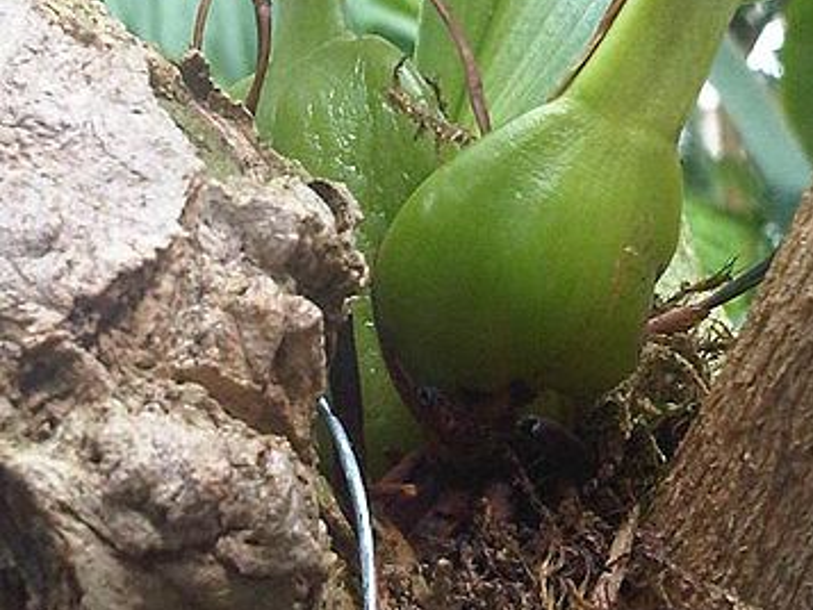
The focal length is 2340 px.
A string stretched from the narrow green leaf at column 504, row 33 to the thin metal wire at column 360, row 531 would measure 18.1 centimeters.
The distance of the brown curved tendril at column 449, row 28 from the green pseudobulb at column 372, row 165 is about 3.7 centimeters.
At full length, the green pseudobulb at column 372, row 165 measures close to 7.5 centimeters.
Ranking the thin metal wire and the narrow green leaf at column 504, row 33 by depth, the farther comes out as the narrow green leaf.
